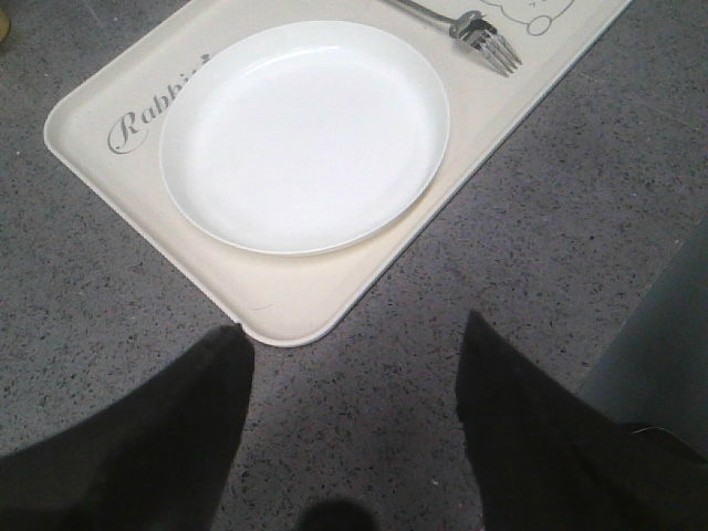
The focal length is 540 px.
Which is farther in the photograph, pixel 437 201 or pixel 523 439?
pixel 437 201

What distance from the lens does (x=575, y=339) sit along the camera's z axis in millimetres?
281

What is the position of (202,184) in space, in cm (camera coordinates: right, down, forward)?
(-9.8, -3.7, 35.0)

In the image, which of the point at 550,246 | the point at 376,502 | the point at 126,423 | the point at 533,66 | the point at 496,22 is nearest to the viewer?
the point at 126,423

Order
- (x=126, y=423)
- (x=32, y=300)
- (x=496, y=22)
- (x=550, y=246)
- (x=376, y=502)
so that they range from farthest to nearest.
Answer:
1. (x=496, y=22)
2. (x=32, y=300)
3. (x=550, y=246)
4. (x=376, y=502)
5. (x=126, y=423)

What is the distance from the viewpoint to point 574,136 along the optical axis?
0.340 m

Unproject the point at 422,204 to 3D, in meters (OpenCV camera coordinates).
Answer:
(0.040, -0.022, 0.326)

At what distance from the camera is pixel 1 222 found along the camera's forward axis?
0.362m

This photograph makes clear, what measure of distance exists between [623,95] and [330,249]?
0.701ft

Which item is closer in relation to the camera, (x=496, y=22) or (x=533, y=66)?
(x=533, y=66)

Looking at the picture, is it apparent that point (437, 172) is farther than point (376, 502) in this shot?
Yes

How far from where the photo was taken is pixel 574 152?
0.334m

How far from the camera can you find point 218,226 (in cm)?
33.0

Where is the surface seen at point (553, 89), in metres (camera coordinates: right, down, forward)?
(0.131, -0.100, 0.359)

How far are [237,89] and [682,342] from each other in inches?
12.35

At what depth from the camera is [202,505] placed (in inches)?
3.79

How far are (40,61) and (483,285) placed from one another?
15.27 inches

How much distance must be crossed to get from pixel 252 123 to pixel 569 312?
0.233 metres

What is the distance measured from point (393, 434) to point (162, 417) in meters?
0.206

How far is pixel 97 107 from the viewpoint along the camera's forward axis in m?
0.399

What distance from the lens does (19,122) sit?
40.6 cm

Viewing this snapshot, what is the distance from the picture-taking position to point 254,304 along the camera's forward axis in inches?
12.18

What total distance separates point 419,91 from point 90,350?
256 mm
